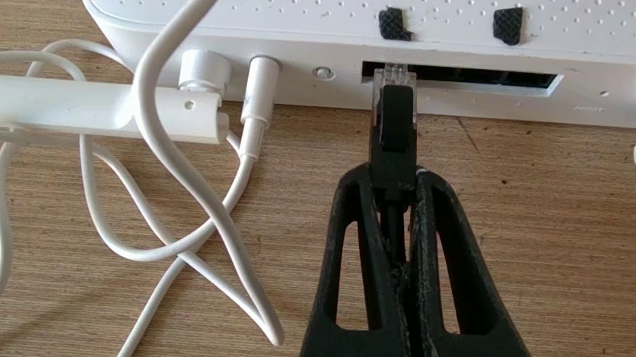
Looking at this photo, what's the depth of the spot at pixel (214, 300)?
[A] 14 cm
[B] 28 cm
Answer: [A] 14 cm
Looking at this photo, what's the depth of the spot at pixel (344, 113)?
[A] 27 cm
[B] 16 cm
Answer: [B] 16 cm
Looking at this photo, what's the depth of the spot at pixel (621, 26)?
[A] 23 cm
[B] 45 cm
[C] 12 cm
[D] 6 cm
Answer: [C] 12 cm
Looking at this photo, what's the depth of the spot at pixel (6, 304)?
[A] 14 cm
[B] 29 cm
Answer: [A] 14 cm
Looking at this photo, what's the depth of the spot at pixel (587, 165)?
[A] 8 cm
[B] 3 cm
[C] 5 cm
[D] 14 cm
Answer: [D] 14 cm
